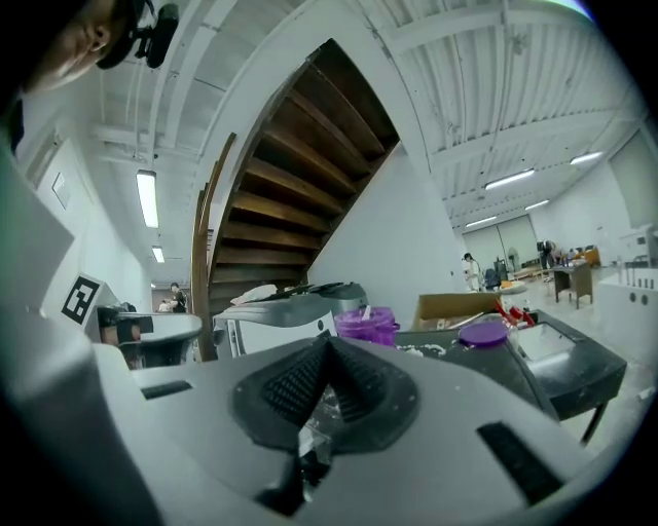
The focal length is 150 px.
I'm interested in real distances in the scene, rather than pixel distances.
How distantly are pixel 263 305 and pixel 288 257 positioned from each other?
4.058 feet

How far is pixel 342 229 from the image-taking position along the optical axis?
1.857 m

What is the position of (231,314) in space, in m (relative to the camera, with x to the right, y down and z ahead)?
(-0.490, 0.282, 0.692)

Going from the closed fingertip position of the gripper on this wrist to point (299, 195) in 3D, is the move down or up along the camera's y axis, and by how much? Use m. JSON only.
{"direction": "up", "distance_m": 0.628}

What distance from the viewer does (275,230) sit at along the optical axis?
1516 millimetres

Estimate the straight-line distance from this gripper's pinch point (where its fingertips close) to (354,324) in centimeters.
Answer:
26.9

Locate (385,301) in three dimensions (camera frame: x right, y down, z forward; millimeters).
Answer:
(591, 437, 1529)

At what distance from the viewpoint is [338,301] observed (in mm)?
1222

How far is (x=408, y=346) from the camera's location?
0.450m

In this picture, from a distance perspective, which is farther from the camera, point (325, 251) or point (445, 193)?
point (445, 193)

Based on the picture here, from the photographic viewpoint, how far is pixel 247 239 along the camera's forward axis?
4.201 feet

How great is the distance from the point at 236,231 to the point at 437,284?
184.8 cm

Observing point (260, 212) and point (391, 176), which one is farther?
point (391, 176)

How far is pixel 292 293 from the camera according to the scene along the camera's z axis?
81.0 centimetres

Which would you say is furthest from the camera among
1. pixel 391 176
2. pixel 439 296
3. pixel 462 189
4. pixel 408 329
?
pixel 462 189

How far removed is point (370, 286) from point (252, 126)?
176.4 cm

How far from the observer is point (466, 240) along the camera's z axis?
143.12 inches

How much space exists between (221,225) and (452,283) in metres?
2.013

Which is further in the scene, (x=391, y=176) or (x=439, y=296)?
(x=391, y=176)

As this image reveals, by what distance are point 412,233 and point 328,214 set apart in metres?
0.947

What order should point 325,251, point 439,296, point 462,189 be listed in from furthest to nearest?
1. point 462,189
2. point 325,251
3. point 439,296

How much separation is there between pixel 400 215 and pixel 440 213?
56.5cm

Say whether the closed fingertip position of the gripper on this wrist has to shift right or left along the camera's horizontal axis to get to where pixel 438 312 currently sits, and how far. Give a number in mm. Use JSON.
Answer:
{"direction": "right", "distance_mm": 750}

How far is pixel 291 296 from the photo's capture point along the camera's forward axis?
77.8cm

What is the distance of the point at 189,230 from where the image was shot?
7.636 ft

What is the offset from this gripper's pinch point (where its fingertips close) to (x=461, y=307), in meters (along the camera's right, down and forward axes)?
(0.852, 0.254, 0.679)

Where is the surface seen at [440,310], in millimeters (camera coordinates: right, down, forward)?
(748, 342, 874)
